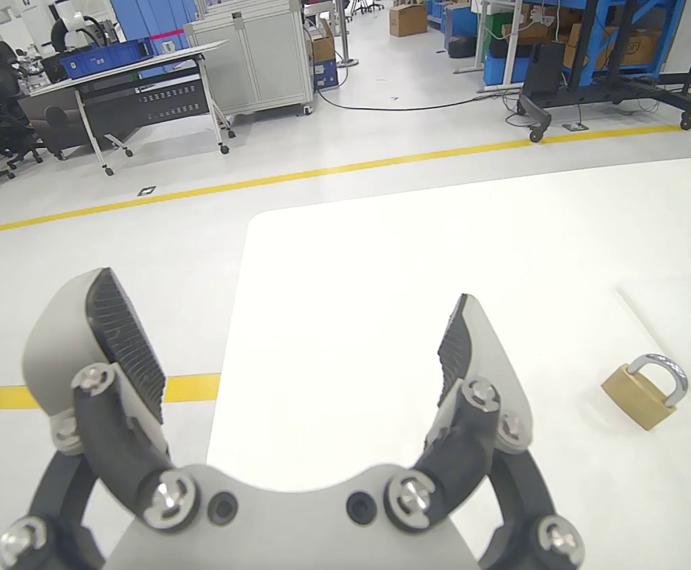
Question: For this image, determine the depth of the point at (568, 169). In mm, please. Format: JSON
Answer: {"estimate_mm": 1906}

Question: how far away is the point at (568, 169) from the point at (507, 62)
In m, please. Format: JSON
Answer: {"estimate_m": 1.521}

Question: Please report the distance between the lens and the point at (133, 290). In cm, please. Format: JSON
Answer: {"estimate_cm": 146.4}

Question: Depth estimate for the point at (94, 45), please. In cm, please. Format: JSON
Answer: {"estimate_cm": 242.4}

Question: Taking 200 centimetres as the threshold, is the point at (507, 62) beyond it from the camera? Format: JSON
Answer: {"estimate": true}

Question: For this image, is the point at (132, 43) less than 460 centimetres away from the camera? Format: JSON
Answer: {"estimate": true}

